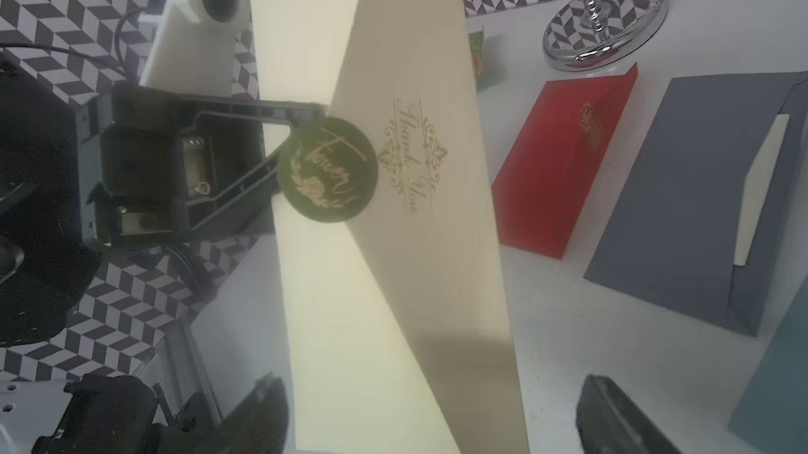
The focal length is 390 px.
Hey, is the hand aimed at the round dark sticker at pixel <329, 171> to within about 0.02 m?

No

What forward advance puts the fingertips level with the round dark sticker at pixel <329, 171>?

4.8 cm

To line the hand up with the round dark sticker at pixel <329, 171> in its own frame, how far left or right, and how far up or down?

2.7 cm to the left and 3.2 cm up

